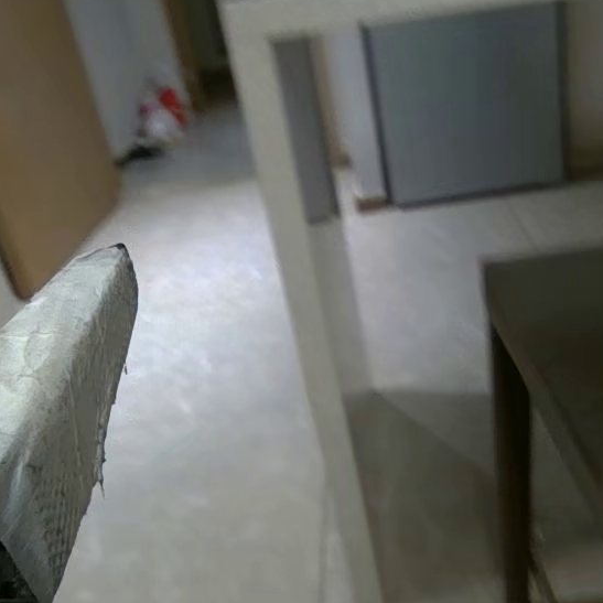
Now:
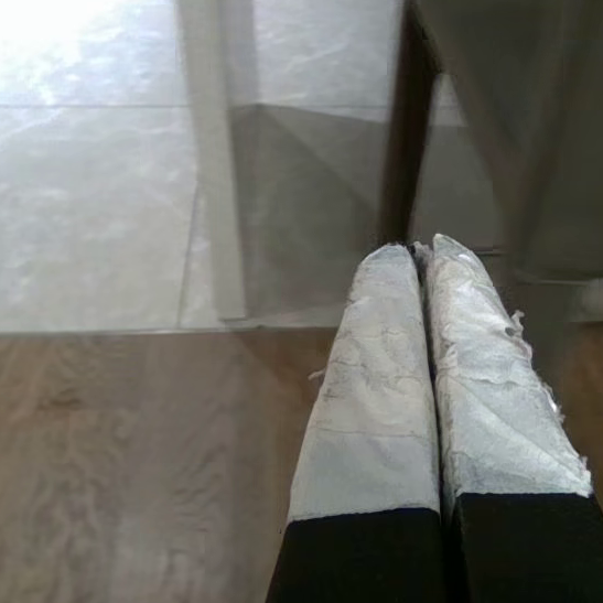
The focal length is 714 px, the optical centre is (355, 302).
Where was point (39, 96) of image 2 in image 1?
[178, 409]
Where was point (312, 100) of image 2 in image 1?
[420, 380]
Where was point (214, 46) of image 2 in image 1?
[332, 378]
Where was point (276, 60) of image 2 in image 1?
[383, 345]
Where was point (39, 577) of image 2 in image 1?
out of view
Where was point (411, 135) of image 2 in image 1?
[516, 425]
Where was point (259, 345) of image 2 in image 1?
out of view
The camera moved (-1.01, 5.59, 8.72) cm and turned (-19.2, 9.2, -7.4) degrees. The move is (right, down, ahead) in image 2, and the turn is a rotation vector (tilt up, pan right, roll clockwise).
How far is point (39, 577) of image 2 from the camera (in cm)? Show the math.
Match in image 1: out of view, so can't triangulate
Depth ≈ 74.2 cm
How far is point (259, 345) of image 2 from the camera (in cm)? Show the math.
Match in image 1: out of view, so can't triangulate
Depth ≈ 96.9 cm
